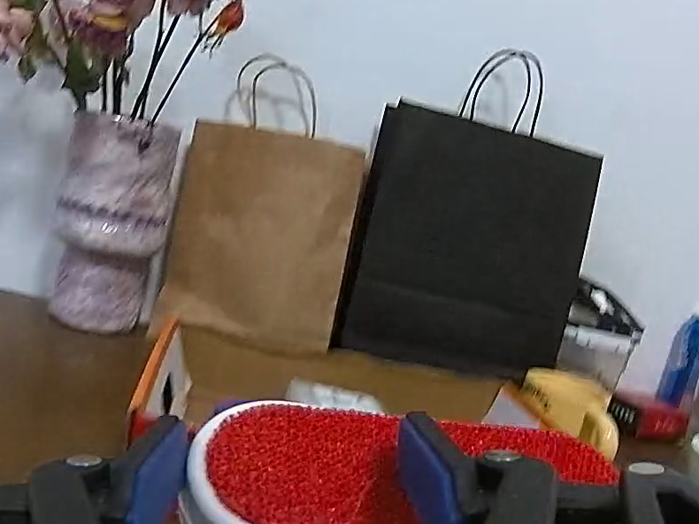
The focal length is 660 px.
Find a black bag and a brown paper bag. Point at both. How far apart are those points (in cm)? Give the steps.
Black bag: at (474, 219), depth: about 70.7 cm
Brown paper bag: at (263, 223), depth: about 74.9 cm
Offset in the image plane: about 23.3 cm
Depth offset = 74.9 - 70.7 = 4.2 cm
Total distance = sqrt(offset in the image plane^2 + depth offset^2) = sqrt(23.3^2 + 4.2^2) = 23.7 cm
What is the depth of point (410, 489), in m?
0.128
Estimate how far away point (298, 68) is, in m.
0.786
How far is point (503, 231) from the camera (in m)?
0.707
